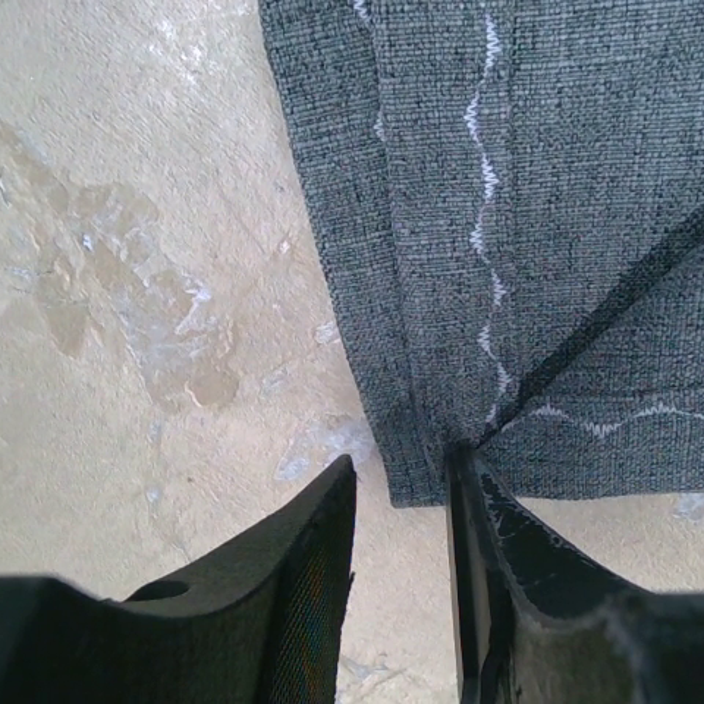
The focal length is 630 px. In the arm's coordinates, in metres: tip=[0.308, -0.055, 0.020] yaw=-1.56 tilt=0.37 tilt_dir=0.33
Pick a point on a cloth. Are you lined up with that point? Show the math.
Cloth: at (682, 211)
Spot straight below the gripper: (413, 455)
Offset right in the image ≈ 0.053 m
Offset up in the image ≈ 0.060 m
Image right, in the arm's axes = (cos(yaw), sin(yaw)) = (cos(-1.56), sin(-1.56)) = (0.011, -1.000)
Image up, in the arm's axes = (-sin(yaw), cos(yaw)) = (1.000, 0.011)
Move = offset right * image right + offset up * image up = 0.053 * (0.011, -1.000) + 0.060 * (1.000, 0.011) = (0.061, -0.052) m
Goal = tip + move = (0.308, -0.055) + (0.061, -0.052) = (0.369, -0.107) m
Distance to move = sqrt(0.061^2 + (-0.052)^2) = 0.080 m
Lined up (within 0.02 m)? 0.080 >= 0.02, so no
